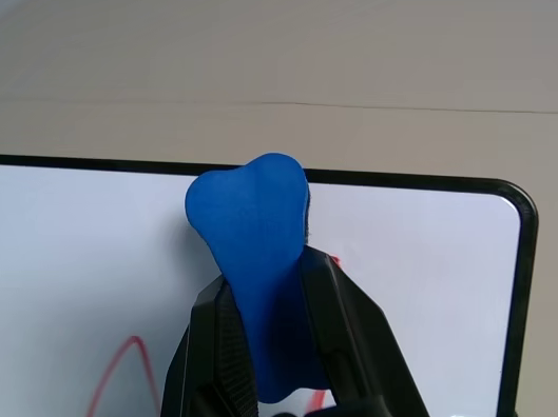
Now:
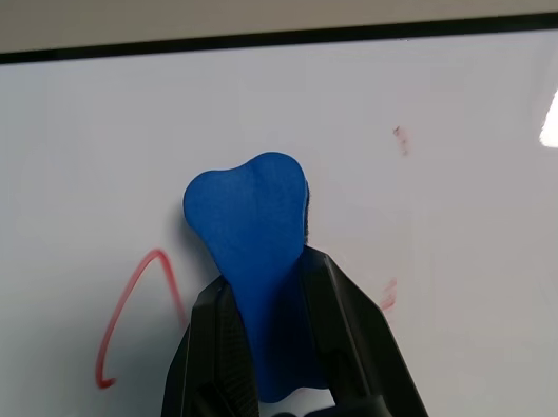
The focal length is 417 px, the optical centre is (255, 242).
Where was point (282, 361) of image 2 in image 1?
moved
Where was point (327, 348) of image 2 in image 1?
on the gripper
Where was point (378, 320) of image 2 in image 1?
on the gripper
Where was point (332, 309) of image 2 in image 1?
on the gripper
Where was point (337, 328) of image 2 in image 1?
on the gripper
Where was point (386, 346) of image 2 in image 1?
on the gripper
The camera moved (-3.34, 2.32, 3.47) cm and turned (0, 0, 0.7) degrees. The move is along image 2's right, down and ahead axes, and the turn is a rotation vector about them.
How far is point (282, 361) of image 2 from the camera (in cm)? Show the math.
Same point in image 1: it moved, so can't triangulate
Estimated depth ≈ 12.6 cm
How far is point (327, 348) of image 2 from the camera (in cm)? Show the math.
Same point in image 1: it moves with the camera, so can't triangulate
Estimated depth ≈ 8.4 cm
